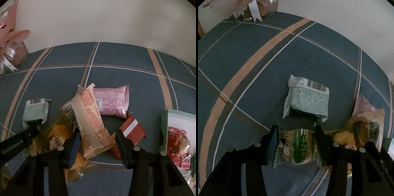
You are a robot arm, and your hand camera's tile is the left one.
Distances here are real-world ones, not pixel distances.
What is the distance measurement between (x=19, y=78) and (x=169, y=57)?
2.023 ft

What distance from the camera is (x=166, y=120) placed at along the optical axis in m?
0.14

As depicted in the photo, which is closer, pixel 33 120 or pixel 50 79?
pixel 33 120

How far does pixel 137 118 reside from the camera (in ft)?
0.55

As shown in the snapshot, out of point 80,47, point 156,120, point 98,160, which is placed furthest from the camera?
point 80,47

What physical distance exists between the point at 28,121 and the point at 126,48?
0.36 meters

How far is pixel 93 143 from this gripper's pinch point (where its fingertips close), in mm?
27

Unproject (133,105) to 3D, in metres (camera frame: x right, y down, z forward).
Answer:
(0.073, 0.015, 0.181)

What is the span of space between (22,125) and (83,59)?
25.4 centimetres

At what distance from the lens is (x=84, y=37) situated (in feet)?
1.02

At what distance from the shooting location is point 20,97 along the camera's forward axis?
8.43 inches

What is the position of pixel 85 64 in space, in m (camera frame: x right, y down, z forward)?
(-0.034, -0.094, 0.250)

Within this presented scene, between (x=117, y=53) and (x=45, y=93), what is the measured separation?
245 millimetres

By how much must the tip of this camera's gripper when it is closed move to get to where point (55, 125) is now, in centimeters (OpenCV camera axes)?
(-7.1, -0.3, 1.3)

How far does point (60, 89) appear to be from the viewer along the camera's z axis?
0.21m

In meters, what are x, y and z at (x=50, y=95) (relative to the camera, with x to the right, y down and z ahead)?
(-0.117, -0.008, 0.206)

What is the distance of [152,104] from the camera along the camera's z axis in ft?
0.59

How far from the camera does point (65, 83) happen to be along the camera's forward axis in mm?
222

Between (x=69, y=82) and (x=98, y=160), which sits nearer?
(x=98, y=160)

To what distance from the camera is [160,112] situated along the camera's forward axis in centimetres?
16.9

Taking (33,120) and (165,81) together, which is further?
(165,81)

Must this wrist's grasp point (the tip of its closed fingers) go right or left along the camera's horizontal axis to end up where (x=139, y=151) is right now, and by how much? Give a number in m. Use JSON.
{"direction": "right", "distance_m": 0.037}

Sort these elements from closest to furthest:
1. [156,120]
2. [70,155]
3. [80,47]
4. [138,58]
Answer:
1. [70,155]
2. [156,120]
3. [138,58]
4. [80,47]

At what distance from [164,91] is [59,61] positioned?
0.32 metres

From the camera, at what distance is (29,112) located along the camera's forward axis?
158 mm

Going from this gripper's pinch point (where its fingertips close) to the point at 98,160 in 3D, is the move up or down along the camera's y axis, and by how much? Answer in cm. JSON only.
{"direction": "down", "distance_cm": 5.8}
